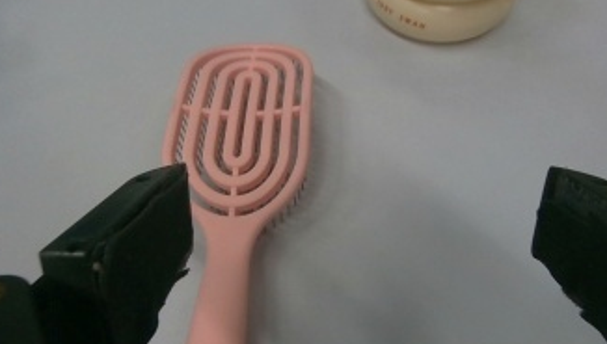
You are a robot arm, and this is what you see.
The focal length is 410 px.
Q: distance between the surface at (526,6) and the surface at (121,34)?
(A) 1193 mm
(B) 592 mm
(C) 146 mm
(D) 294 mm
D

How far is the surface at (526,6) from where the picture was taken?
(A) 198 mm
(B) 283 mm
B

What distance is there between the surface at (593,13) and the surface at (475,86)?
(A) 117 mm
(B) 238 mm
A

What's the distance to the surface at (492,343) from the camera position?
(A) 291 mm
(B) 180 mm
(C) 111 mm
B

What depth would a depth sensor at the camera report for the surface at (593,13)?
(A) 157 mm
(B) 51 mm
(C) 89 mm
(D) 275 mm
D

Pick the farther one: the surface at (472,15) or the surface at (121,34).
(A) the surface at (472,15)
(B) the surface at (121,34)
B

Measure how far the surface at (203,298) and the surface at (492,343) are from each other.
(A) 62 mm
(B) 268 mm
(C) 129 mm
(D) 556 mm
C

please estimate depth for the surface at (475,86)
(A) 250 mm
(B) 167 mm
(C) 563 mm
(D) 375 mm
A

